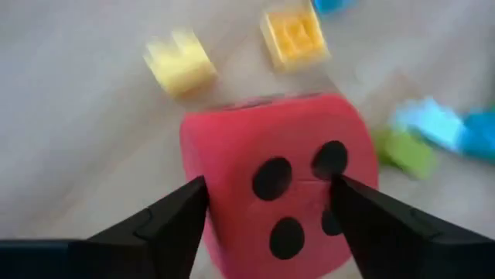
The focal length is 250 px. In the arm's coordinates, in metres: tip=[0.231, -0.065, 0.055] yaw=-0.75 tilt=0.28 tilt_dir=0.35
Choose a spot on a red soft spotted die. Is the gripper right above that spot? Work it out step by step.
Red soft spotted die: pixel (265, 149)
Spot straight below the gripper: (272, 185)
Error right in the image ≈ -0.006 m
Error up in the image ≈ 0.018 m
Image right, in the arm's axes = (cos(yaw), sin(yaw)) = (cos(-0.75), sin(-0.75)) = (0.732, -0.682)
Image up, in the arm's axes = (-sin(yaw), cos(yaw)) = (0.682, 0.732)
Move = error right · image right + error up · image up = -0.006 · (0.732, -0.682) + 0.018 · (0.682, 0.732) = (0.008, 0.017) m
New position = tip + move = (0.231, -0.065) + (0.008, 0.017) = (0.239, -0.048) m
Distance to move = √(0.008² + 0.017²) = 0.019 m
Lined up (within 0.02 m)? 0.019 < 0.02, so yes
